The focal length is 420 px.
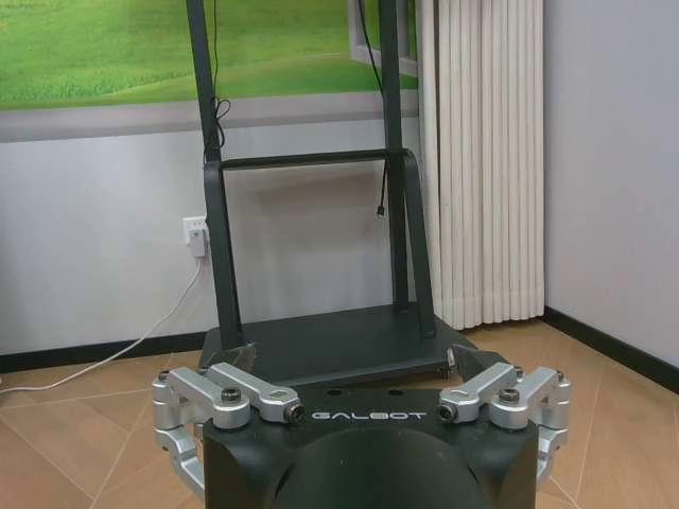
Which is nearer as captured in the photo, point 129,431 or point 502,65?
point 129,431

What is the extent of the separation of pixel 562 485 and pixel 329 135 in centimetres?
105.7

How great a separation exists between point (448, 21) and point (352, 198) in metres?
0.570

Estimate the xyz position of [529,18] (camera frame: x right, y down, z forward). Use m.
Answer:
(0.558, -0.685, 1.172)

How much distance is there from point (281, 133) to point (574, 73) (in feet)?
2.776

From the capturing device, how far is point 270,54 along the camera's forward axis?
1.223 metres

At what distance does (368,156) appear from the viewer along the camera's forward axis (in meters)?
1.035

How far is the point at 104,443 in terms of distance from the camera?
904 mm

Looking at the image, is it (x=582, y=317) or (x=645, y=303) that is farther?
(x=582, y=317)

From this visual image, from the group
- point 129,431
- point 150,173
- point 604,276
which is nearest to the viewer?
point 129,431

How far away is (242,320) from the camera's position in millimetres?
1371

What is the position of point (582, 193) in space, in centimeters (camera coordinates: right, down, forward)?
(70.3, -18.4, 116.3)

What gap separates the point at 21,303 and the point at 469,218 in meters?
1.391

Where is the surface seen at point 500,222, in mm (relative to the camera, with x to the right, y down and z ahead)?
(512, -112, 1277)

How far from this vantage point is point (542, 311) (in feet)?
4.430

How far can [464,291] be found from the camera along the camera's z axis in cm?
129.5

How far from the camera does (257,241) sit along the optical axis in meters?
1.330

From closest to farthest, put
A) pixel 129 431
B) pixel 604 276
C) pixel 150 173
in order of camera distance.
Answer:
pixel 129 431 < pixel 604 276 < pixel 150 173

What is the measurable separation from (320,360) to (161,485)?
1.426 ft

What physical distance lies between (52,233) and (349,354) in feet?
3.129

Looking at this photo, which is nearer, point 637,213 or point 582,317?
point 637,213

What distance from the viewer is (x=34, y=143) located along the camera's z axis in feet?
3.859

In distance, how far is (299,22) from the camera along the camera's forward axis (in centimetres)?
121.8
